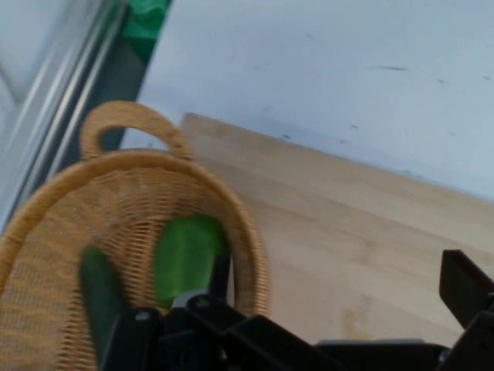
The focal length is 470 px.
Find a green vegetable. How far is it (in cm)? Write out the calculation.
Position in the image: (186, 254)
Endpoints: (162, 306), (205, 216)
Span in pixels = √((205 − 162)² + (306 − 216)²) = 100 px
Physical span ≈ 8.4 cm
Depth = focal length × physical span ÷ span in pixels = 470 × 8.4 ÷ 100 = 39.5 cm
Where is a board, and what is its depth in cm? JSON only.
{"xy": [348, 231], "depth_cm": 43.0}
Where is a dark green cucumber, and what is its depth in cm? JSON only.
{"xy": [100, 298], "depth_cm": 42.5}
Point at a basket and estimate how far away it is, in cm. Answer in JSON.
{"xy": [231, 209], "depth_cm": 41.0}
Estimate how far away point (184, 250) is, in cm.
38.7
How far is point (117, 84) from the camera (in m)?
0.782
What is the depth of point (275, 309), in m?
0.422
